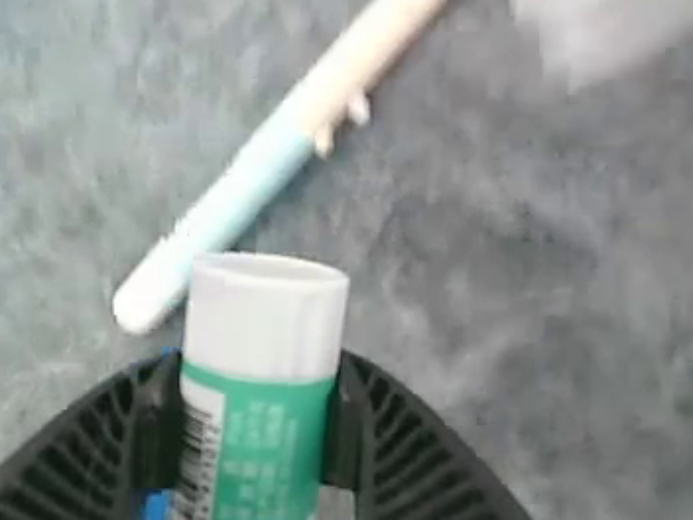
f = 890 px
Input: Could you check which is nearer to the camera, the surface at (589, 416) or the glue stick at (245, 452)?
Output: the glue stick at (245, 452)
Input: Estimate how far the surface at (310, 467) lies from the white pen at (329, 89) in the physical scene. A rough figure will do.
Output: ~124 mm
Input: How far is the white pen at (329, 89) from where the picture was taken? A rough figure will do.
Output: ~223 mm
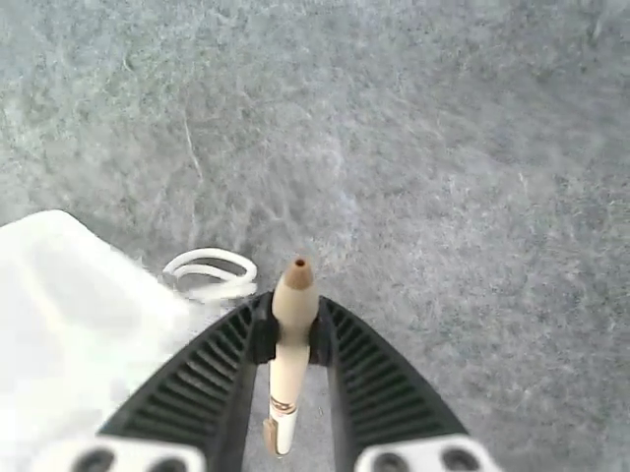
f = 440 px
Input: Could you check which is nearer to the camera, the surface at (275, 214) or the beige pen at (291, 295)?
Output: the beige pen at (291, 295)
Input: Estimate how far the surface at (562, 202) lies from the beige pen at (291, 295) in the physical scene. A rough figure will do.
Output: ~200 mm
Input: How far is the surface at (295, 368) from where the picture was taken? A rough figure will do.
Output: ~140 mm
